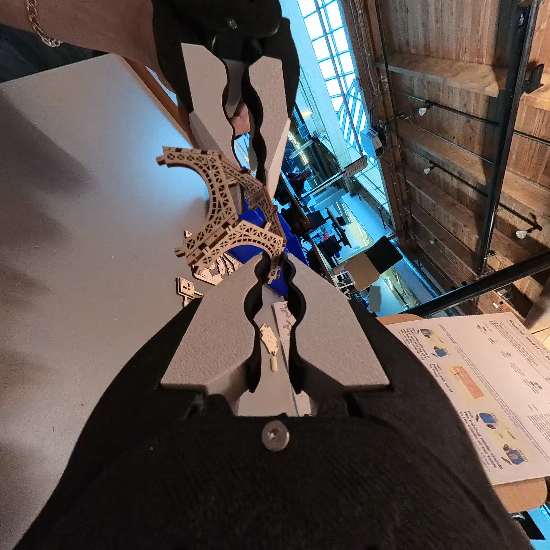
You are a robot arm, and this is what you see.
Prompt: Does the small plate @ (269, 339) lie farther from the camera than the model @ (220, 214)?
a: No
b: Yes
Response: b

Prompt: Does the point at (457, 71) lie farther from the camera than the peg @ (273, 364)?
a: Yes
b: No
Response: a

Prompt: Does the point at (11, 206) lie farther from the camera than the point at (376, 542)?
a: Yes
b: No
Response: a

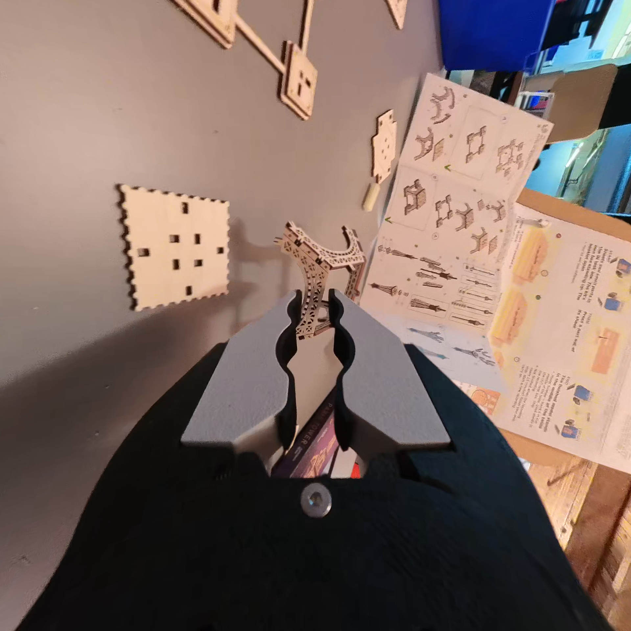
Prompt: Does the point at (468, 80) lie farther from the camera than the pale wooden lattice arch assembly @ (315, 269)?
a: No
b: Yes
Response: b

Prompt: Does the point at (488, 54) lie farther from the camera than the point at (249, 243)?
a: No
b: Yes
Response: b

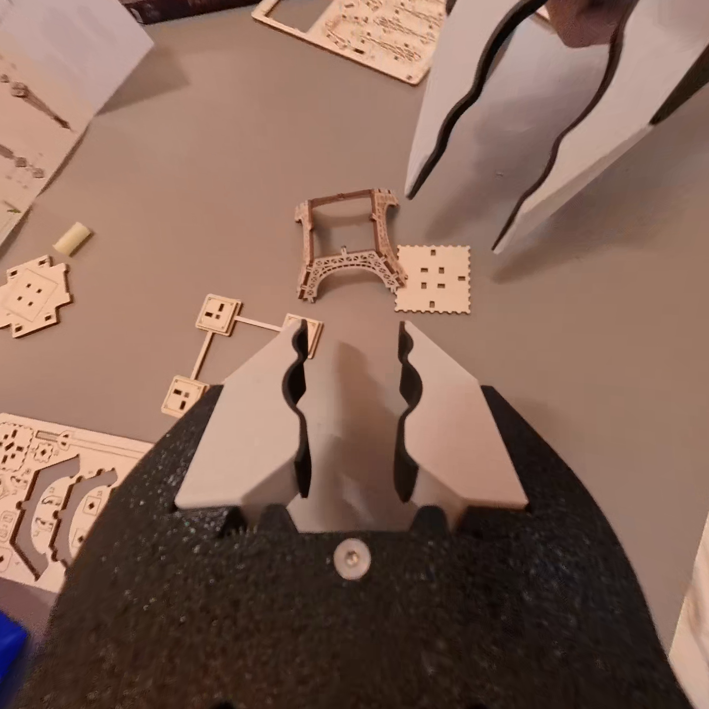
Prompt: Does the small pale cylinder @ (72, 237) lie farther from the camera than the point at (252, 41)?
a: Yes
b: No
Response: b

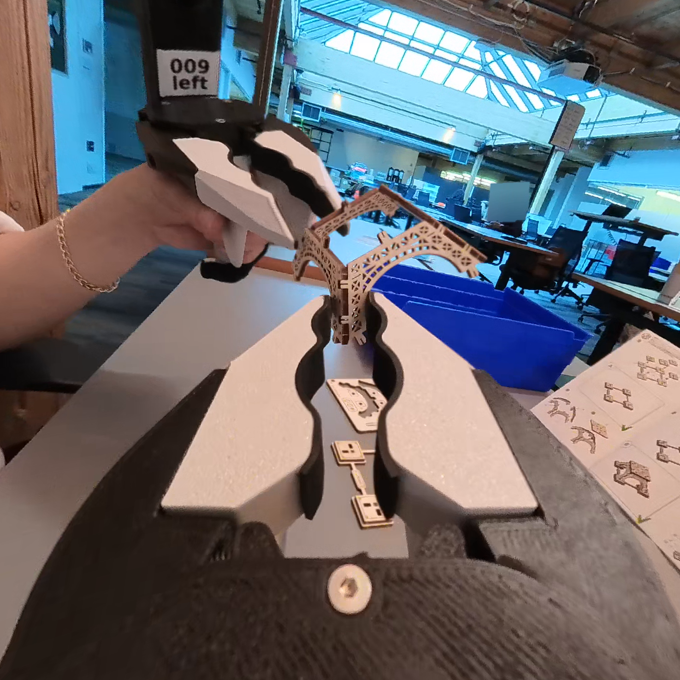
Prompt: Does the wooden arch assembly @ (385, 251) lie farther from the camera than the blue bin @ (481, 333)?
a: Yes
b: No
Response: b

